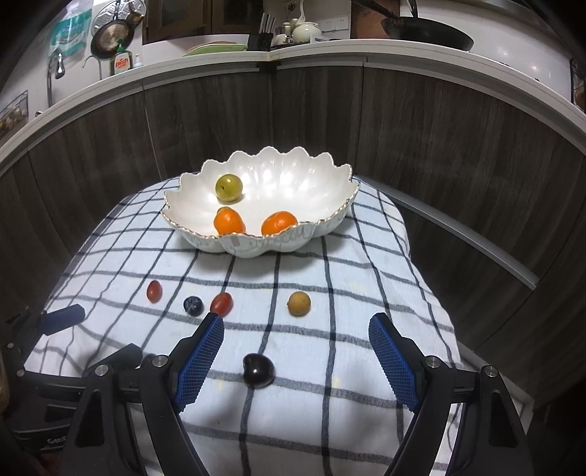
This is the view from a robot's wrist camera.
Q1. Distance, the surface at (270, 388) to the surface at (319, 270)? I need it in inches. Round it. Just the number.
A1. 6

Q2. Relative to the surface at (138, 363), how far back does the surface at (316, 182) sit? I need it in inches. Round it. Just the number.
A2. 10

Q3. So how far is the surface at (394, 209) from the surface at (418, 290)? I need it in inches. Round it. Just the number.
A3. 7

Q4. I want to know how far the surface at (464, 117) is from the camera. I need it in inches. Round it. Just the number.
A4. 12

